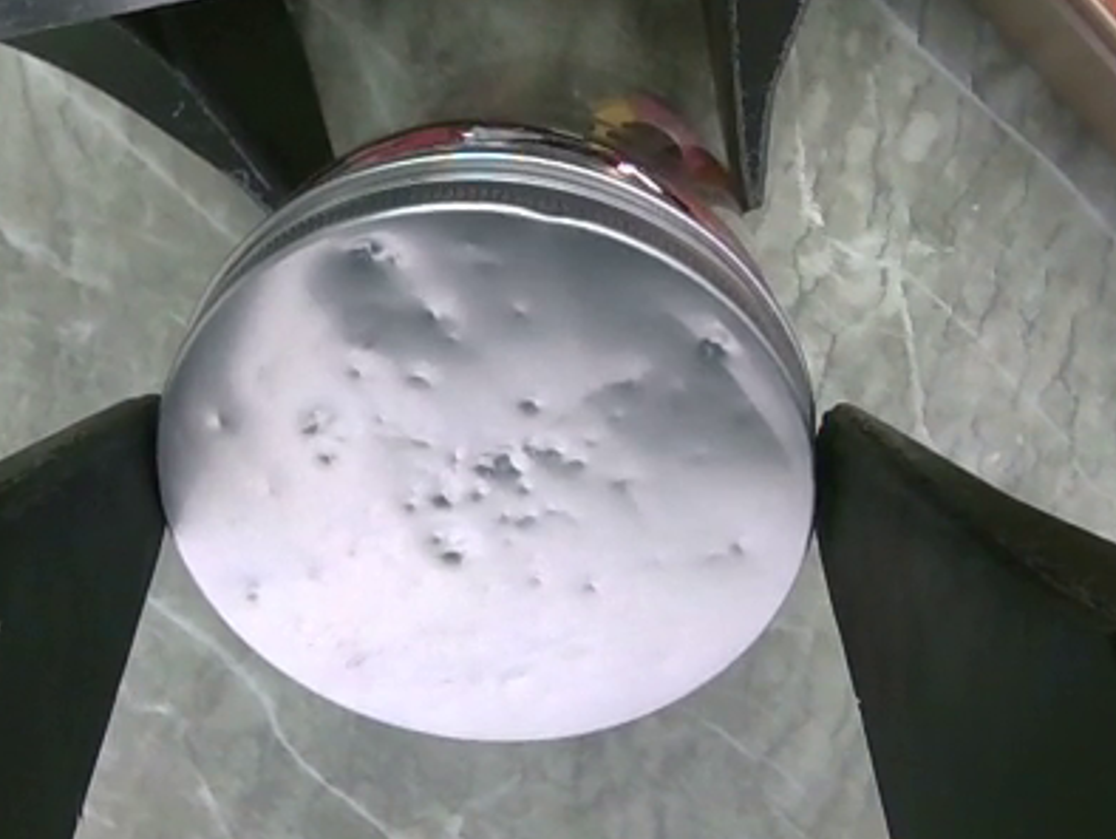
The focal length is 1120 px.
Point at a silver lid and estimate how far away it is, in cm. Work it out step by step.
Position in the image: (488, 497)
Edge pixels: (160, 433), (814, 433)
Size in the image = 814 - 160 = 654 px
Actual size: about 8.0 cm
Depth = focal length * actual size / size in the image = 1120 * 8.0 / 654 = 13.7 cm
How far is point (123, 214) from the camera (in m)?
0.248
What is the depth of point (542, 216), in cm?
12.3
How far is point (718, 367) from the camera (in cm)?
13.0
